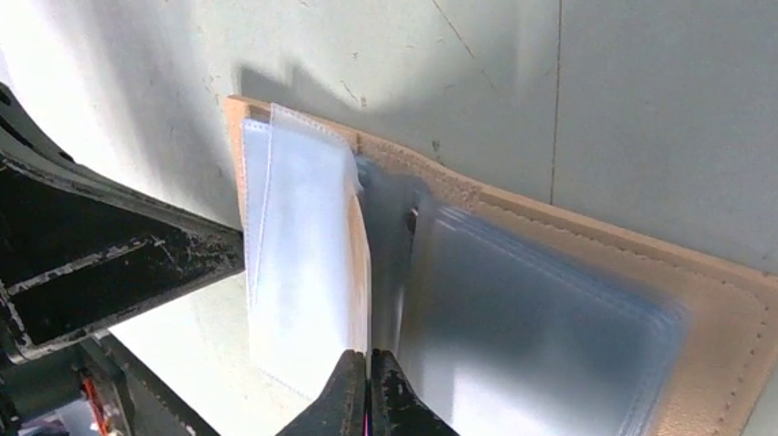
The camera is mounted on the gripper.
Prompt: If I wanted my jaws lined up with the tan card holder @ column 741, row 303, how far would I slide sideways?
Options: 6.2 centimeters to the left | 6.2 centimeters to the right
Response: 6.2 centimeters to the right

